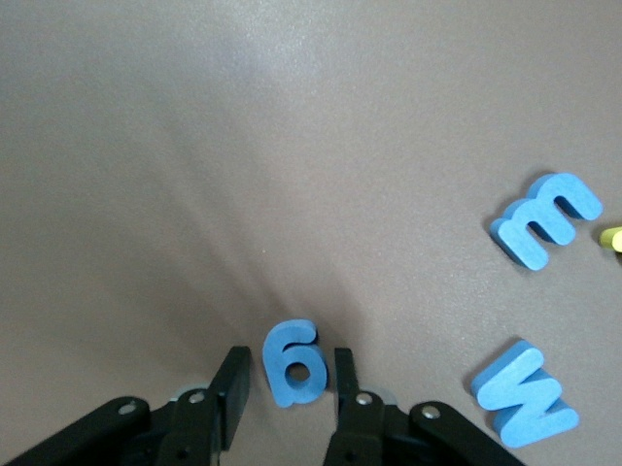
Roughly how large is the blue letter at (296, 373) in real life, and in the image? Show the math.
Actual size ≈ 3.4 cm
Opposite edges: (283, 322), (305, 403)
Apparent size = √((305 - 283)² + (403 - 322)²) = 84 px
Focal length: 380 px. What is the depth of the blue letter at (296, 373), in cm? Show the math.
Depth = focal length · actual size / apparent size = 380 · 3.4 / 84 = 15.4 cm
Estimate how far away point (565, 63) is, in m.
0.144
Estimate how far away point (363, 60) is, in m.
0.144
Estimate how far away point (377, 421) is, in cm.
10.6
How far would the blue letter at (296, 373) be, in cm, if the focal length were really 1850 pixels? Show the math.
Depth = focal length · actual size / apparent size = 1850 · 3.4 / 84 = 74.9 cm
